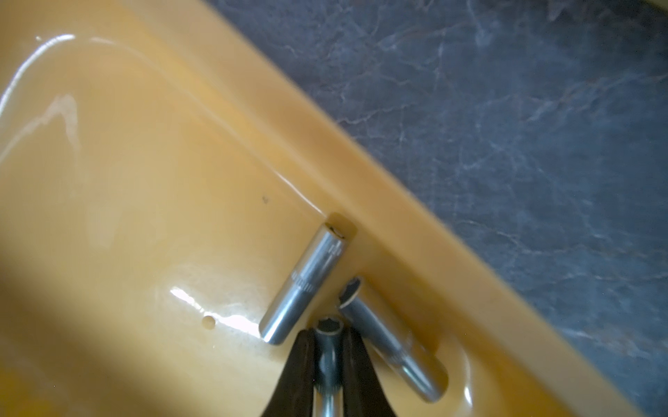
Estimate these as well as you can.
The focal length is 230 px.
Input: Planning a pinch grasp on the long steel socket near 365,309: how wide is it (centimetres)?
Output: Roughly 1.4 centimetres
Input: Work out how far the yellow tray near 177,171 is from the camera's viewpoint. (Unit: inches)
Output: Roughly 3.5 inches
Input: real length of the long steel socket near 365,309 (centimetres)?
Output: Roughly 5.1 centimetres
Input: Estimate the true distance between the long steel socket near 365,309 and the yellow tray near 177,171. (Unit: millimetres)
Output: Roughly 85 millimetres
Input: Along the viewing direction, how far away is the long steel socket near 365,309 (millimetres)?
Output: Roughly 83 millimetres
